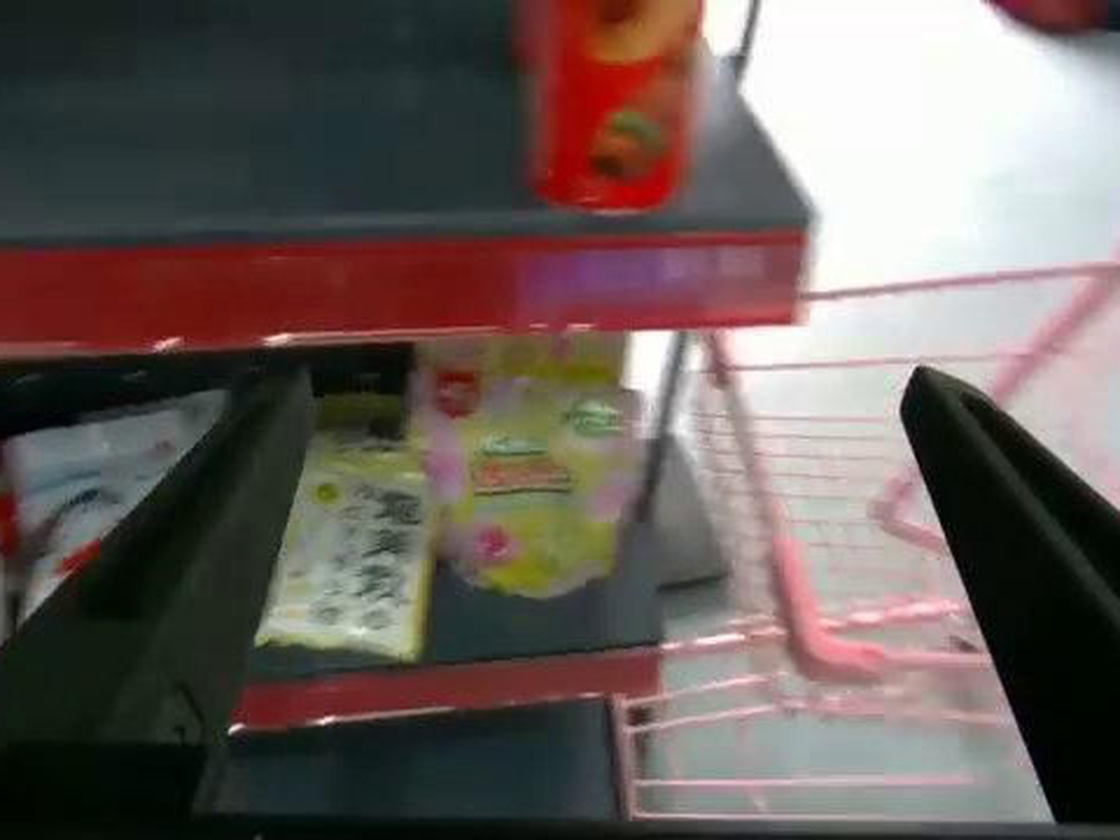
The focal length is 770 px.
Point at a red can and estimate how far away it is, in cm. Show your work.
Pixel: (612, 68)
Edge pixels: (530, 105), (694, 105)
Apparent span = 694 - 530 = 164 px
Physical span ≈ 6.1 cm
Depth = focal length × physical span / apparent span = 770 × 6.1 / 164 = 28.6 cm
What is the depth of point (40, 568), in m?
0.61
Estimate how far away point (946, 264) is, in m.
1.99
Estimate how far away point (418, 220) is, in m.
0.30
